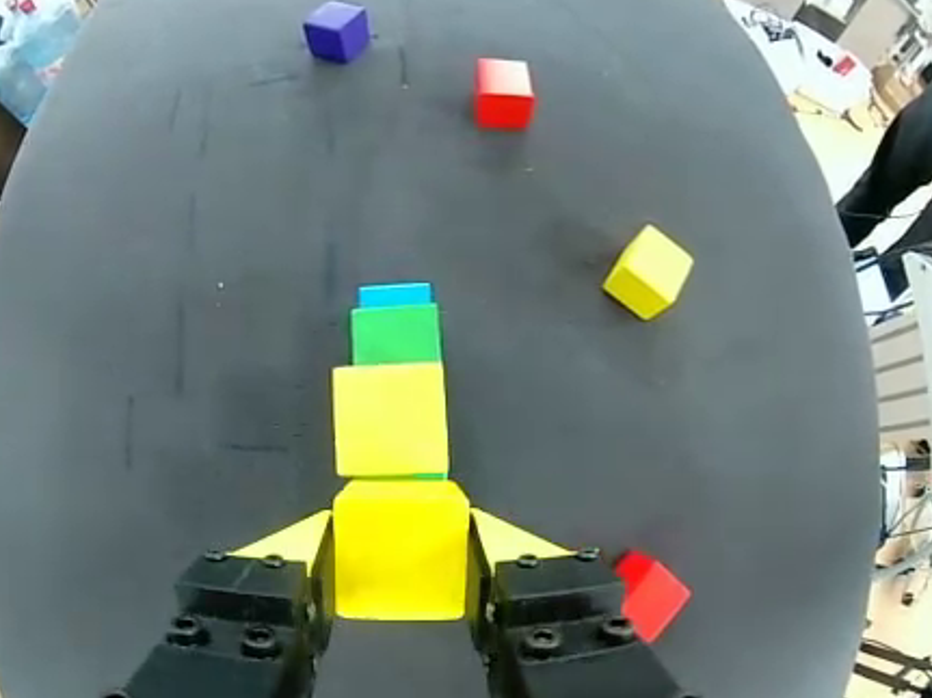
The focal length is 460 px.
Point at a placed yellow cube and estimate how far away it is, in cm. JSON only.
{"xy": [390, 405], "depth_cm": 12.5}
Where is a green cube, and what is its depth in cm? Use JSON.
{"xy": [385, 333], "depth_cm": 15.8}
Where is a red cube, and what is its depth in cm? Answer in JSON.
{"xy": [504, 98], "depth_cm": 21.8}
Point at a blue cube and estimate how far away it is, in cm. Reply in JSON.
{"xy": [338, 27], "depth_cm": 23.3}
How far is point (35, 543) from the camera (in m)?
0.20
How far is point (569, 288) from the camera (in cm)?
22.0
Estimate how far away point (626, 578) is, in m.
0.17
